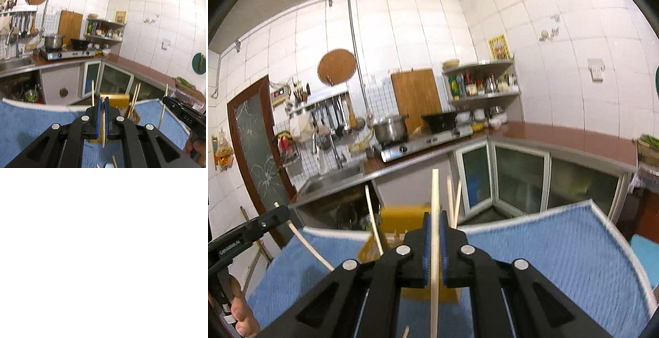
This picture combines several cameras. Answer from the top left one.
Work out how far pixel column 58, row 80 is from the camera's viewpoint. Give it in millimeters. 1051mm
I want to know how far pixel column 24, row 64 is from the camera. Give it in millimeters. 688mm
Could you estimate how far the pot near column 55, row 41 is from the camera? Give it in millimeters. 901mm
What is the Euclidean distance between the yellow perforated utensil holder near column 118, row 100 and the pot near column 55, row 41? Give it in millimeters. 990mm
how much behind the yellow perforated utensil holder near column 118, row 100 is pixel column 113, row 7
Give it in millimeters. 1238mm
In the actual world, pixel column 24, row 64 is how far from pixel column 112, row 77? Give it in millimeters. 1152mm
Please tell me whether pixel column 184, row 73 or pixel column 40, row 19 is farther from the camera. Pixel column 184, row 73
